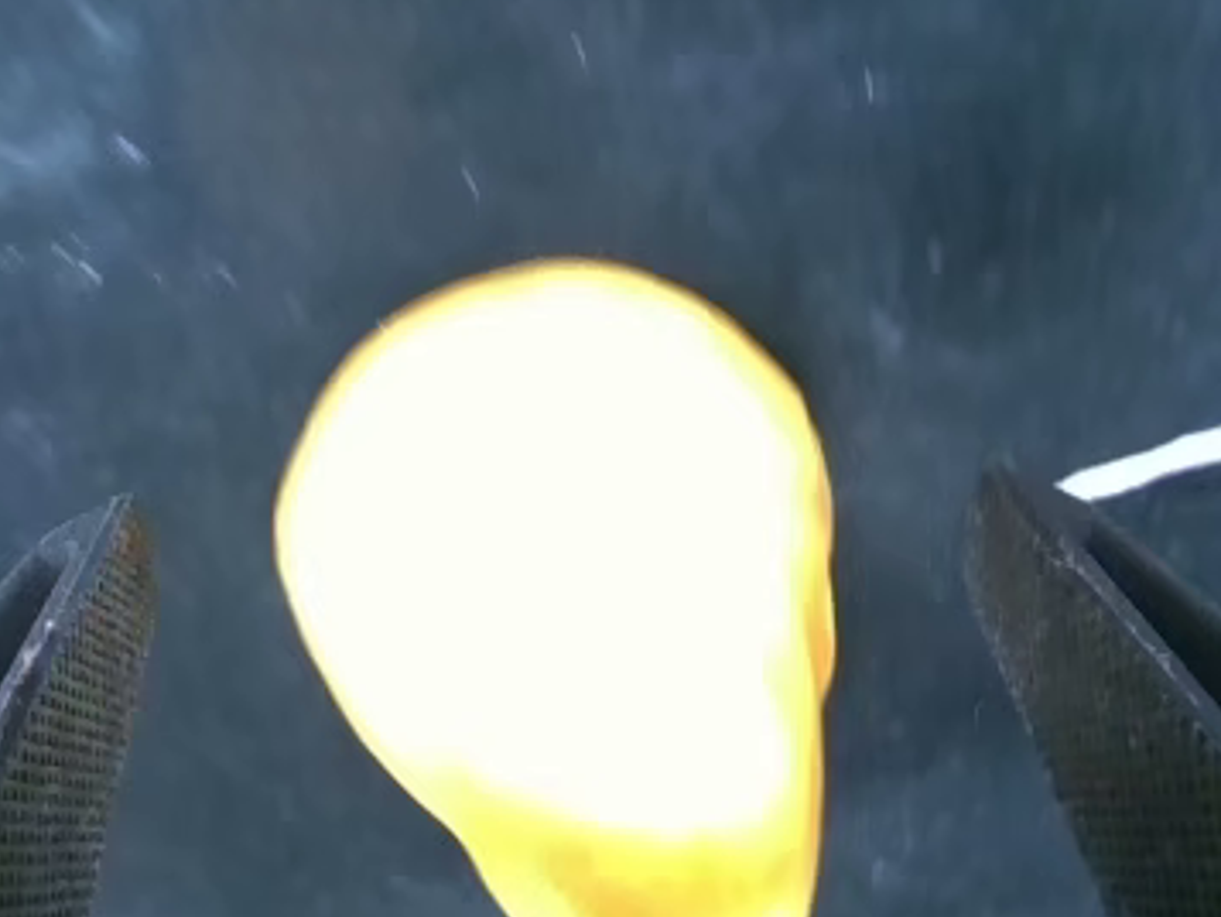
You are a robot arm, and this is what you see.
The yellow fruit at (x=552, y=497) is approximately 7.1 cm in width.
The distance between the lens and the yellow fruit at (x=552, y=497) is 11.0 cm.
